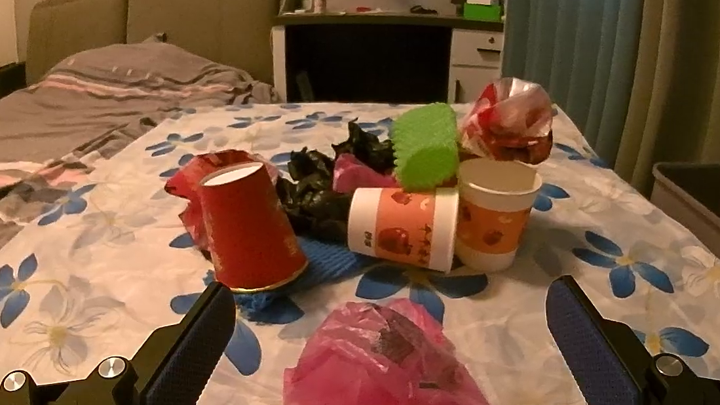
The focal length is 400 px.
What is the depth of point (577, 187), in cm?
47.9
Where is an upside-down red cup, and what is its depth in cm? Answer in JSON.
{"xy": [249, 229], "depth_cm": 26.3}
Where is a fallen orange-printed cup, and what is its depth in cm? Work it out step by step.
Pixel: (401, 229)
Edges: (348, 221), (456, 231)
Size in pixels = √((456 − 348)² + (231 − 221)²) = 108 px
Actual size ≈ 8.1 cm
Distance = focal length × actual size ÷ size in pixels = 400 × 8.1 ÷ 108 = 30.0 cm
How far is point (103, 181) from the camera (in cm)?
44.6
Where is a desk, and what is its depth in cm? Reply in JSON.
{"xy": [368, 46], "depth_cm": 168.7}
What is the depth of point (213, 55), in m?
1.701
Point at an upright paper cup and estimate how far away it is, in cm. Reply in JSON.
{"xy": [498, 210], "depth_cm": 29.5}
